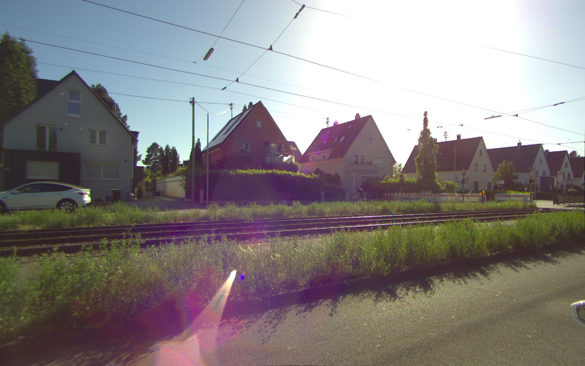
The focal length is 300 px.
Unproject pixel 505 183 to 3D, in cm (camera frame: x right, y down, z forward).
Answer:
(4328, -43, 6154)

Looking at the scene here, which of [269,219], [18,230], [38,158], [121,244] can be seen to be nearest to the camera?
[121,244]

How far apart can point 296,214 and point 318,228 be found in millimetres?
4315

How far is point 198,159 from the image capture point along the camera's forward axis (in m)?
33.8

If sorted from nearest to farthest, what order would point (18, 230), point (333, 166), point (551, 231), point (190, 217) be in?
point (551, 231) → point (18, 230) → point (190, 217) → point (333, 166)

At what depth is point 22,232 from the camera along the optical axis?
9313 mm

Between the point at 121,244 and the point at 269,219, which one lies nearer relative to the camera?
the point at 121,244

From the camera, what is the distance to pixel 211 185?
24.1 metres

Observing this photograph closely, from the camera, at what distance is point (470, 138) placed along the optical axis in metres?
55.6

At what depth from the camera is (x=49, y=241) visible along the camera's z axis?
25.8 ft

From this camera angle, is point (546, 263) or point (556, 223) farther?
point (556, 223)

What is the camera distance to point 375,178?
113ft

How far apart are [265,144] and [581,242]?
90.4 feet

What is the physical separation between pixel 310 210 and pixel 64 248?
10550 millimetres

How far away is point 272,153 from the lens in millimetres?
31186

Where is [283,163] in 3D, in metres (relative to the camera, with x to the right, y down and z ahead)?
(-1.16, -2.25, 32.00)

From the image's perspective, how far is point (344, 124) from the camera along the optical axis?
43933 mm

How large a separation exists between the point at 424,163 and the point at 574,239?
30.4 metres

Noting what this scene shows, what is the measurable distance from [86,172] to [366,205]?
22.8m

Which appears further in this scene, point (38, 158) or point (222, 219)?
point (38, 158)

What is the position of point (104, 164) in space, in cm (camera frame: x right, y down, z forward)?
(-1610, -169, 2545)

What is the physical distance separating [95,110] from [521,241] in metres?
29.1

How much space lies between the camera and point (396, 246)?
5337 millimetres
